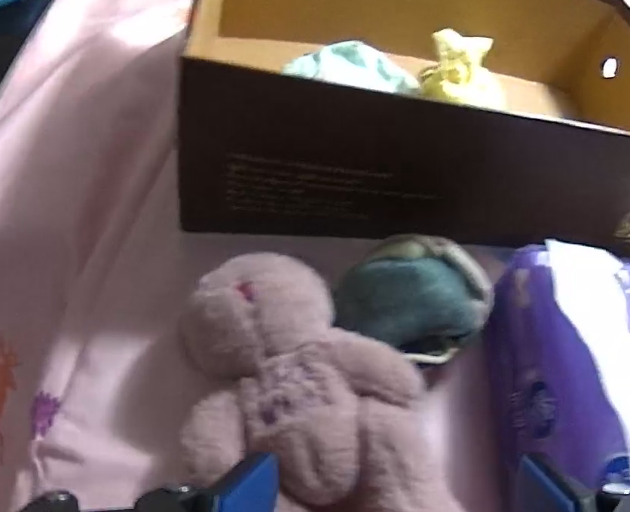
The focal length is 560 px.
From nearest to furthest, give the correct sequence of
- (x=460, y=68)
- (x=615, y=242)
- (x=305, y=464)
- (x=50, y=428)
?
(x=305, y=464) → (x=50, y=428) → (x=615, y=242) → (x=460, y=68)

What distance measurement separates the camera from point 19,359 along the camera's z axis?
11.82 inches

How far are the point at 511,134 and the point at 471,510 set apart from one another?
0.17 meters

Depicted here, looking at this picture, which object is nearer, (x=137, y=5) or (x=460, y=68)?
(x=460, y=68)

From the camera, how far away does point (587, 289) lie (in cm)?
22.7

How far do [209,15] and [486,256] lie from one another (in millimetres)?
224

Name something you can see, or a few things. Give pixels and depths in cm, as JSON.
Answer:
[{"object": "grey-green soft ball", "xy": [412, 296], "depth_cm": 23.6}, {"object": "yellow towel", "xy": [459, 68], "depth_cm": 34.9}, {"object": "pink plush bear", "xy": [299, 406], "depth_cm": 20.4}, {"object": "purple tissue pack", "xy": [600, 375], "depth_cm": 18.8}, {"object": "brown cardboard box", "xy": [435, 179], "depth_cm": 26.8}, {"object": "light blue mitt", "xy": [350, 62], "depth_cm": 38.9}]

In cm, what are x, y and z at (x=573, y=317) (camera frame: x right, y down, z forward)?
(10.6, 2.4, 21.4)

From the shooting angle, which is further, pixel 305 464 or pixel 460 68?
pixel 460 68

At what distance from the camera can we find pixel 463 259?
253 millimetres

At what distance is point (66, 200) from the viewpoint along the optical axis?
325 millimetres

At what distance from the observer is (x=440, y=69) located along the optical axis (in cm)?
35.3

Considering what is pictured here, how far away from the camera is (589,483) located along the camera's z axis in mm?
179

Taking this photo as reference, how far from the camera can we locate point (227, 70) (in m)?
0.22

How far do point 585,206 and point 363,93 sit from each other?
0.15m

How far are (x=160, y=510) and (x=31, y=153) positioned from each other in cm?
31.8

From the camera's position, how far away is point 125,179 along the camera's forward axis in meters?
0.33

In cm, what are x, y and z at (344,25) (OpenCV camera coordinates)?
(1.8, -18.3, 42.0)
